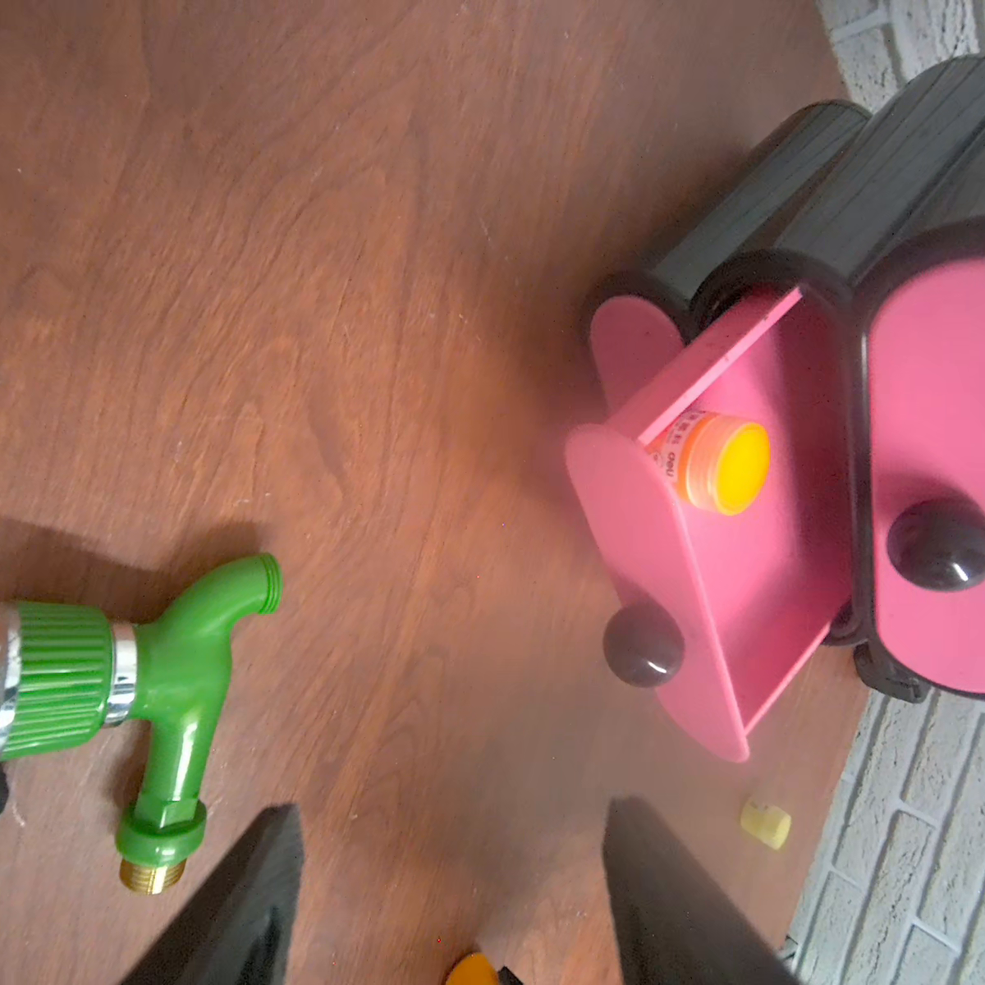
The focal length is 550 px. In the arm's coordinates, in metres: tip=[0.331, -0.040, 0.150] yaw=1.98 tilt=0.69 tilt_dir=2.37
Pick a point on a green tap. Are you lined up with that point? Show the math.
Green tap: pixel (62, 671)
Spot straight below the gripper: (251, 599)
Gap right in the image ~ -0.052 m
Gap up in the image ~ 0.000 m
Image right, in the arm's axes = (cos(yaw), sin(yaw)) = (cos(1.98), sin(1.98)) = (-0.398, 0.917)
Image up, in the arm's axes = (-sin(yaw), cos(yaw)) = (-0.917, -0.398)
Move = gap right * image right + gap up * image up = -0.052 * (-0.398, 0.917) + 0.000 * (-0.917, -0.398) = (0.021, -0.048) m
Target = tip + move = (0.331, -0.040) + (0.021, -0.048) = (0.352, -0.088) m
Length of the move = sqrt(0.021**2 + (-0.048)**2) = 0.052 m
Lined up (within 0.02 m)? 0.052 >= 0.02, so no
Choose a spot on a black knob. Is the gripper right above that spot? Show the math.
Black knob: pixel (943, 545)
Spot straight below the gripper: (251, 599)
Gap right in the image ~ 0.197 m
Gap up in the image ~ 0.014 m
Image right, in the arm's axes = (cos(yaw), sin(yaw)) = (cos(1.98), sin(1.98)) = (-0.398, 0.917)
Image up, in the arm's axes = (-sin(yaw), cos(yaw)) = (-0.917, -0.398)
Move = gap right * image right + gap up * image up = 0.197 * (-0.398, 0.917) + 0.014 * (-0.917, -0.398) = (-0.091, 0.175) m
Target = tip + move = (0.331, -0.040) + (-0.091, 0.175) = (0.240, 0.135) m
Length of the move = sqrt((-0.091)**2 + 0.175**2) = 0.197 m
Lined up (within 0.02 m)? 0.197 >= 0.02, so no
